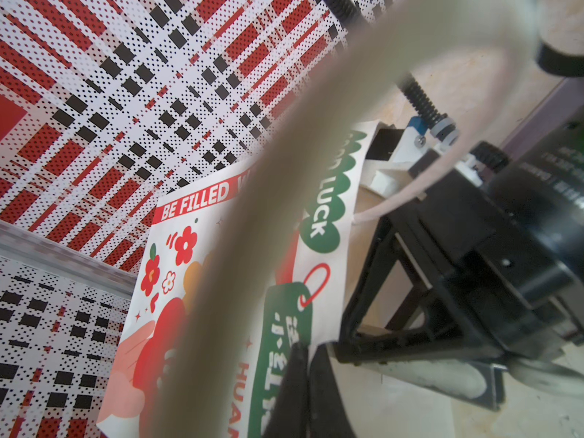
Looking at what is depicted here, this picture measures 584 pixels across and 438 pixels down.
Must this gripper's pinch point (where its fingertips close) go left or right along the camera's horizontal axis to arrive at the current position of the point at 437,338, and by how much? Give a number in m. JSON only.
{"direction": "right", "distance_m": 0.052}

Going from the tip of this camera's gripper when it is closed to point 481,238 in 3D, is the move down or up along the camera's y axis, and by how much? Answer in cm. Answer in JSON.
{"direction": "up", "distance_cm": 4.3}

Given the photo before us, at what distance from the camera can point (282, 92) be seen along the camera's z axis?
1.781ft

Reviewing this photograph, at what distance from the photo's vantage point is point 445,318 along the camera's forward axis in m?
0.093

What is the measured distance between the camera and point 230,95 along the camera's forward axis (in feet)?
1.654

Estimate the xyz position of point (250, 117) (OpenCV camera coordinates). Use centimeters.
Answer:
(-8.9, -20.8, 54.2)

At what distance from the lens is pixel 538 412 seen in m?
0.148

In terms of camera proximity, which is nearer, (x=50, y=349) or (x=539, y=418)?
(x=539, y=418)

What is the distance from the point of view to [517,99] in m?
0.264

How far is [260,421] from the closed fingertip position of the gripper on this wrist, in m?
0.030

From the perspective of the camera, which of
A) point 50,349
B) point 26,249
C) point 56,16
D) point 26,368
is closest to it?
point 56,16

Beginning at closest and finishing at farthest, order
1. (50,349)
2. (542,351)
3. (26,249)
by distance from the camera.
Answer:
(542,351)
(50,349)
(26,249)

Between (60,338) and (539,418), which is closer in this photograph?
(539,418)

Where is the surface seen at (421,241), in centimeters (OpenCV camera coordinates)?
(5.6, 0.9, 10.3)

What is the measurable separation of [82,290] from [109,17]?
0.466 metres

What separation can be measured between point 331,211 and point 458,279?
56 millimetres

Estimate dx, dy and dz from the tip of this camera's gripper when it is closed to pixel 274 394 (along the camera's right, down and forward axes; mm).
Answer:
(-12, 13, 0)

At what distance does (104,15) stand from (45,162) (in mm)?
246

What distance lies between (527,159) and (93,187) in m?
0.617

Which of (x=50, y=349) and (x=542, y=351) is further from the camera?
(x=50, y=349)

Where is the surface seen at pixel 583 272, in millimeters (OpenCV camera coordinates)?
(94, 16, 73)

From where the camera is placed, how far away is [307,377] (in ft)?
0.250

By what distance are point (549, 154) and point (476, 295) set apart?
0.056 meters

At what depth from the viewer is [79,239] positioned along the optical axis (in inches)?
20.70

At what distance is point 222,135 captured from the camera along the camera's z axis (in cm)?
53.8

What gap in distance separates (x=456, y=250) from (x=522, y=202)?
29 mm

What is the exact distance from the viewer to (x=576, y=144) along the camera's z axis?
0.261 ft
